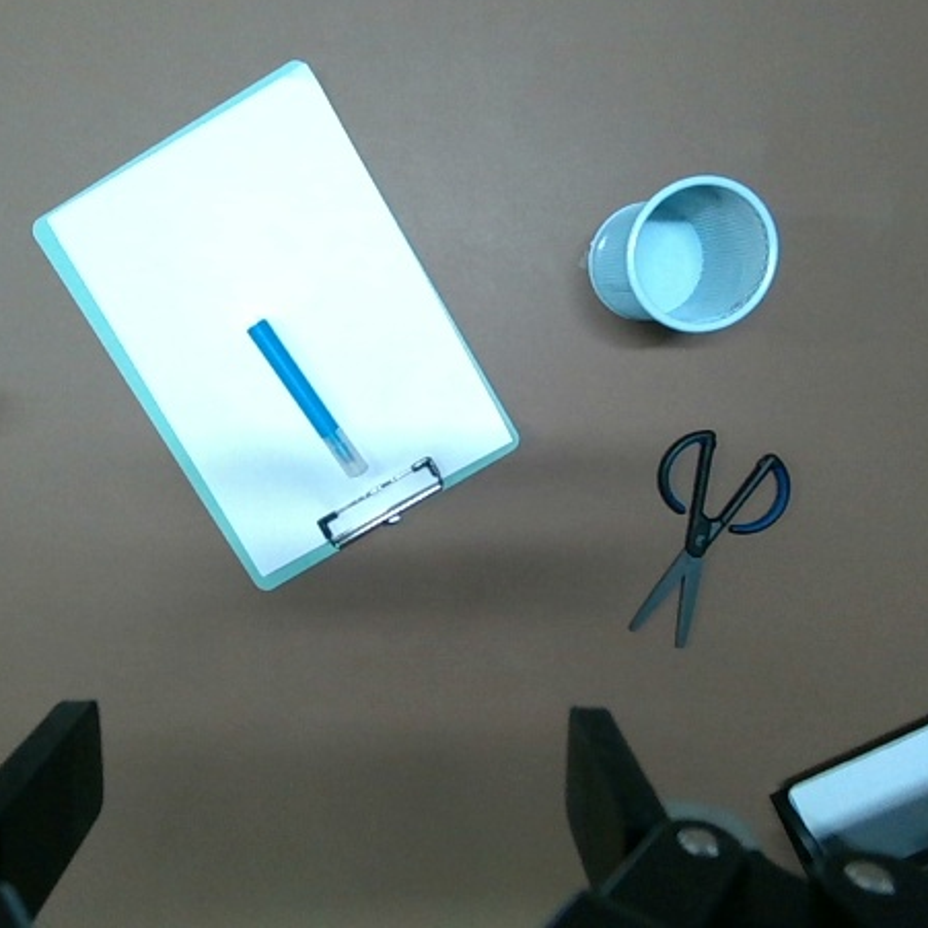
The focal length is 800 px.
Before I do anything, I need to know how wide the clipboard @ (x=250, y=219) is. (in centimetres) Roughly 22.0 centimetres.
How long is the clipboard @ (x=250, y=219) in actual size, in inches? Roughly 12.1 inches.
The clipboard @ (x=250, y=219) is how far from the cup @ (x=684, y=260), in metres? Roughly 0.303 metres.
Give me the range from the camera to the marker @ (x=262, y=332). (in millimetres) Roughly 553 millimetres.
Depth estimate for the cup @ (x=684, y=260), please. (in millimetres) Roughly 551 millimetres.
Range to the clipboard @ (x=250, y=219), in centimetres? Roughly 55.3 centimetres.
